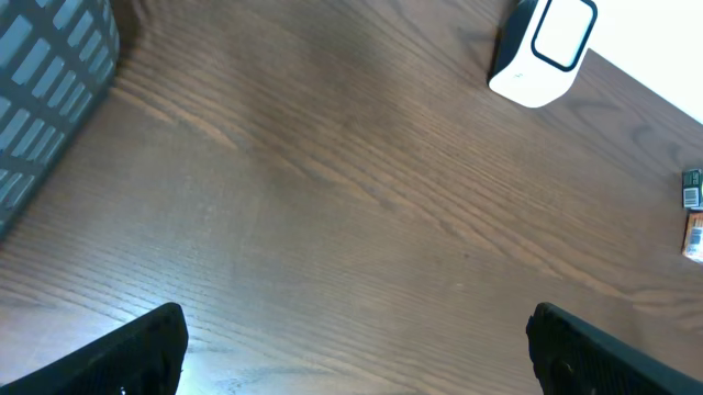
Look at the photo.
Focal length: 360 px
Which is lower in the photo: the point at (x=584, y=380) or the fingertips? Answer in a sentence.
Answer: The point at (x=584, y=380) is lower in the photo.
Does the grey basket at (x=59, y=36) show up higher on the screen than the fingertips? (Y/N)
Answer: Y.
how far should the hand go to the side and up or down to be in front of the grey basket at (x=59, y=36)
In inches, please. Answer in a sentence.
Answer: Slide 6.5 inches to the left and 2.6 inches up.
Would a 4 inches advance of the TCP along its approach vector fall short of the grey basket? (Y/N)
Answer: Y
